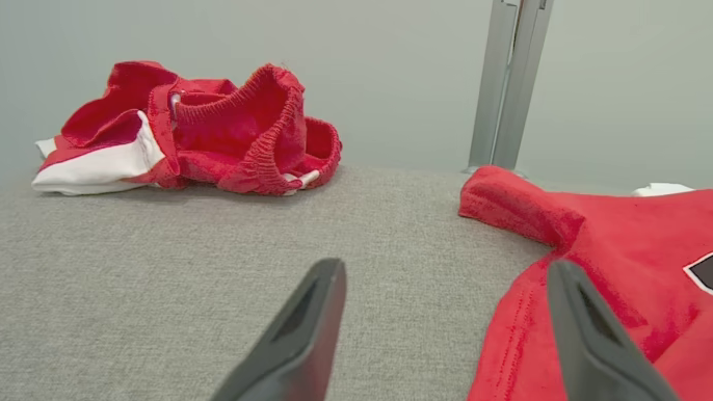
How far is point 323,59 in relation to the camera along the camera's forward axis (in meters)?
0.699

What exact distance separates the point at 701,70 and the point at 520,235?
520 millimetres

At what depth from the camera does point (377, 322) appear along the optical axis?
0.834 ft

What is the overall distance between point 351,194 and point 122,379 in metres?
0.202

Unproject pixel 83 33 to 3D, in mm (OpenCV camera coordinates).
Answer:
(-342, -211, 715)

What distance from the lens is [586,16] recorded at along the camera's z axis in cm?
63.6

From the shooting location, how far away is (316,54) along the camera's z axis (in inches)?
27.46

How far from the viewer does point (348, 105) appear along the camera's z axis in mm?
725

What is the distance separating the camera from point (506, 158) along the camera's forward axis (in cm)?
73.4

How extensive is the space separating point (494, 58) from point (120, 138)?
478 millimetres

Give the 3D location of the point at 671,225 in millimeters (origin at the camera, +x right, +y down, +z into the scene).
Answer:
(203, 15, 300)

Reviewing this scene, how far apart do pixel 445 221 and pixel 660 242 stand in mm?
138

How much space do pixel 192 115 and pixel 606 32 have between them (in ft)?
1.788

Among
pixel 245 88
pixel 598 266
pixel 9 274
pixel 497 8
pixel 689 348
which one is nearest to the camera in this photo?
pixel 689 348

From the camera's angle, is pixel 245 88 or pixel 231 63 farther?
pixel 231 63

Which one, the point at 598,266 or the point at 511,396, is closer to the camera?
the point at 511,396

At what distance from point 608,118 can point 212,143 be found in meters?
0.565

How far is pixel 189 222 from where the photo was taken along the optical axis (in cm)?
34.0

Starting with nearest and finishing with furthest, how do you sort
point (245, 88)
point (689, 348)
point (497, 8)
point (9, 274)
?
point (689, 348) < point (9, 274) < point (245, 88) < point (497, 8)

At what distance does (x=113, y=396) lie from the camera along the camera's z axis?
0.219 metres

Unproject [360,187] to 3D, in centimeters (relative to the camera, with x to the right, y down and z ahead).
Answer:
(0.5, -1.0, 39.5)

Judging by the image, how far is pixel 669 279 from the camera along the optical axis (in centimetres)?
26.5
